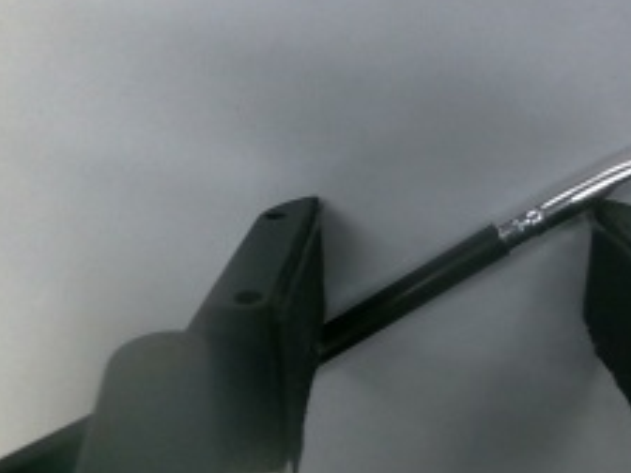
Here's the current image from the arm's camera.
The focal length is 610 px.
Range to the spot at [223, 88]? Answer: 10.4 cm
The spot at [254, 449] and the spot at [407, 187]: which is further from the camera? Answer: The spot at [407, 187]
Depth reading at the thin brush seen at [511, 223]? Answer: 10.2 cm
